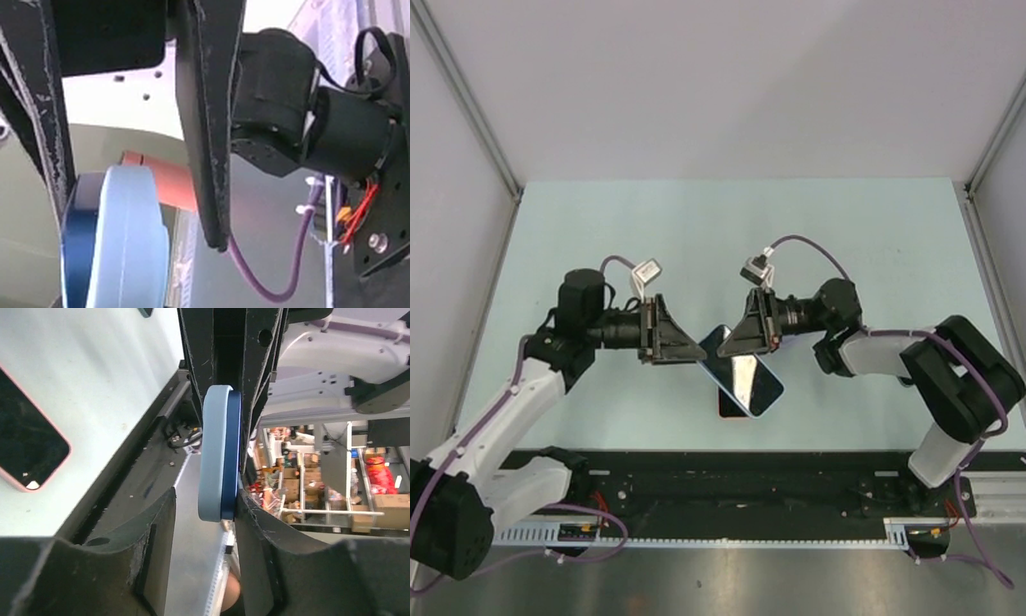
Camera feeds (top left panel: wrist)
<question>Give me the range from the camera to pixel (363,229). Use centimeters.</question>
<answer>46.9 centimeters</answer>
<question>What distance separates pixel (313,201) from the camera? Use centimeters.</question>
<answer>56.6 centimeters</answer>
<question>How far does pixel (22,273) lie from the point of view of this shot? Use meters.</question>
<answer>1.976 meters</answer>
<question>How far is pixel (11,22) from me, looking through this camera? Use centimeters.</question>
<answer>15.1 centimeters</answer>
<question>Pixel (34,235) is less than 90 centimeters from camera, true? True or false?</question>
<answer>false</answer>
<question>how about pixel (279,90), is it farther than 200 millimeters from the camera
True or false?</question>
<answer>true</answer>
